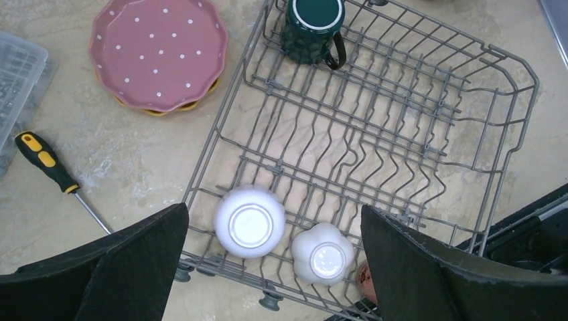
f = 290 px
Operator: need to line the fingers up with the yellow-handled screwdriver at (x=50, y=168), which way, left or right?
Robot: Left
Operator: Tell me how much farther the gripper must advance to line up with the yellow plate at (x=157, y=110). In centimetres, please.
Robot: 24.8 cm
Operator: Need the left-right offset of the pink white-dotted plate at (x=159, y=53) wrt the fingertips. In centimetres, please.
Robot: 18.3 cm left
